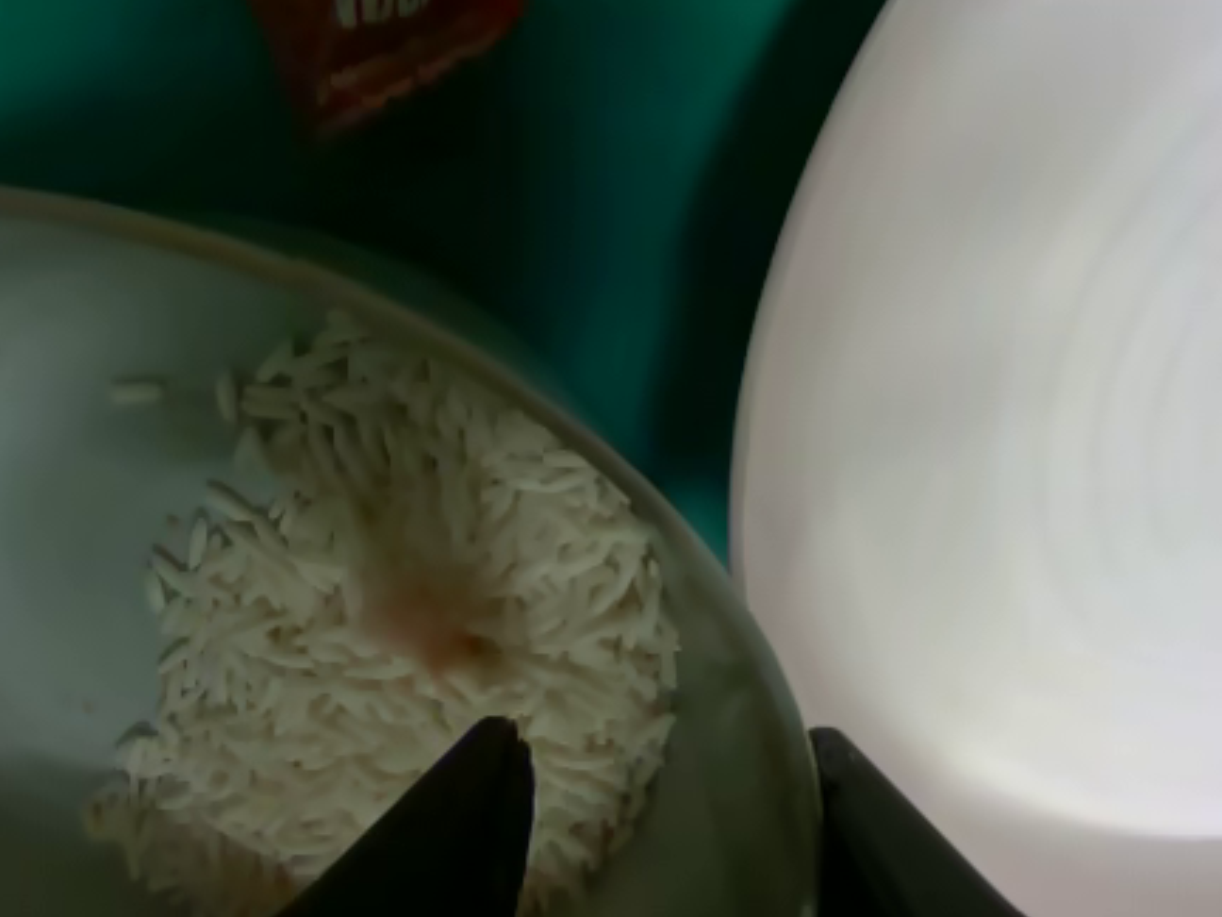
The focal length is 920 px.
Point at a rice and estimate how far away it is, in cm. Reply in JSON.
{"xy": [437, 505], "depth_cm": 10.0}
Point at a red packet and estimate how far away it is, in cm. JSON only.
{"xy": [386, 7], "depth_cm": 8.0}
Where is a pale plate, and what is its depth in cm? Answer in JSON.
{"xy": [1164, 295], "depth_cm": 10.7}
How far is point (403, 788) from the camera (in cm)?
11.5
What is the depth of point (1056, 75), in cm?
9.3
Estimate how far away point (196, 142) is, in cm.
9.5
